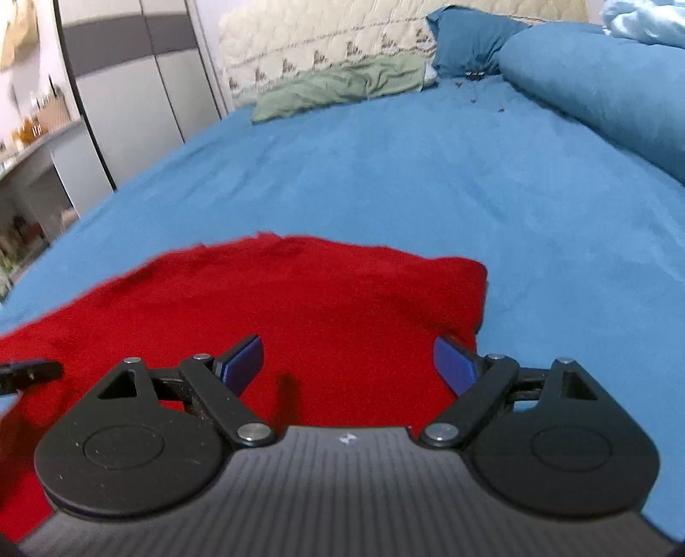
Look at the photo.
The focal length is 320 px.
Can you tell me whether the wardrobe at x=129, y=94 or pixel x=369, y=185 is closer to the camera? pixel x=369, y=185
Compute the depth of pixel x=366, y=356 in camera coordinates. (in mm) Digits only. 159
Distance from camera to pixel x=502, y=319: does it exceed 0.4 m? nope
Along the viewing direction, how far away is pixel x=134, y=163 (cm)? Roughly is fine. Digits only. 105
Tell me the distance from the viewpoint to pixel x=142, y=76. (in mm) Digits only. 1032
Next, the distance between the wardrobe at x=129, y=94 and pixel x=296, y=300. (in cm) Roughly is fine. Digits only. 142
